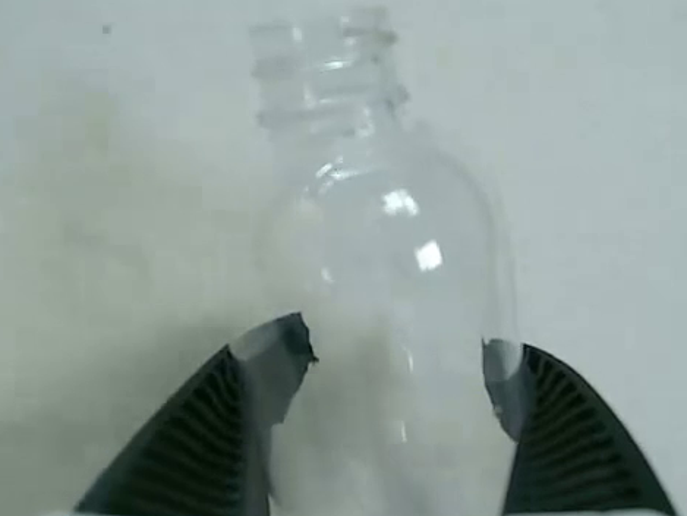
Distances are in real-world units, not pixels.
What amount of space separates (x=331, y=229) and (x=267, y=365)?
0.039m

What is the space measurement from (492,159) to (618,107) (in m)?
0.040

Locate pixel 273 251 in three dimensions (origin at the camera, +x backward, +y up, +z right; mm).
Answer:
(-150, 2, -16)

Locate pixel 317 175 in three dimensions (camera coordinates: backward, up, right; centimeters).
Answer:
(-15.1, 1.9, -0.6)

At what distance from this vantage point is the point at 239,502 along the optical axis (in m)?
0.095

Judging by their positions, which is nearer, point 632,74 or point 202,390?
point 202,390

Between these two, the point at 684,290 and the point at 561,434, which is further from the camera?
the point at 684,290

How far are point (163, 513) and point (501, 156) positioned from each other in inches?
4.53

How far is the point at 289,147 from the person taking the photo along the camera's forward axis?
0.152 metres

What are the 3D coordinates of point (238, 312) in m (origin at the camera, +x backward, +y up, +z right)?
(-0.152, -0.012, -0.024)

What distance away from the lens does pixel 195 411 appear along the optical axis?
0.107 meters

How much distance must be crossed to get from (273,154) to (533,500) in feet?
0.313

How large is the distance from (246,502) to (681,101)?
0.508ft

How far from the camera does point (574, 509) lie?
84 millimetres

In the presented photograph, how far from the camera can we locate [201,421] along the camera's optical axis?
10.6 cm

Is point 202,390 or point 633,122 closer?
point 202,390

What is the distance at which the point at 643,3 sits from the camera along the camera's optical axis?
0.576 ft

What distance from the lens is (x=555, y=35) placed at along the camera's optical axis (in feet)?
0.556

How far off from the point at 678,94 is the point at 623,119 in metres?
0.020

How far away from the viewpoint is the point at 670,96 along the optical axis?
176mm

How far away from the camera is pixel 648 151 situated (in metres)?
0.173
